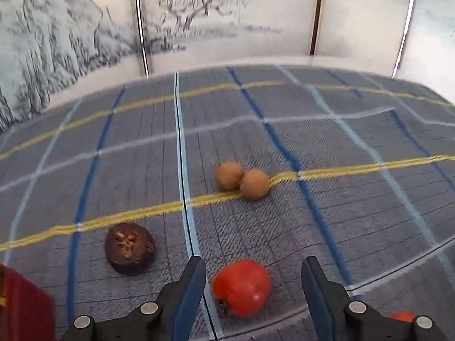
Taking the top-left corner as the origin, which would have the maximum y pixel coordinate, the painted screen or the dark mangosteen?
The dark mangosteen
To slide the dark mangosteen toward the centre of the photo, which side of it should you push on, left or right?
Left
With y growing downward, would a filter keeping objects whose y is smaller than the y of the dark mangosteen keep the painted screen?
Yes
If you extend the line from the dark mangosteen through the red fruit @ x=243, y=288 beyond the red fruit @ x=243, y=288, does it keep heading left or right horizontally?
Right
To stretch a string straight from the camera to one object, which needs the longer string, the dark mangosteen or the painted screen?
The painted screen
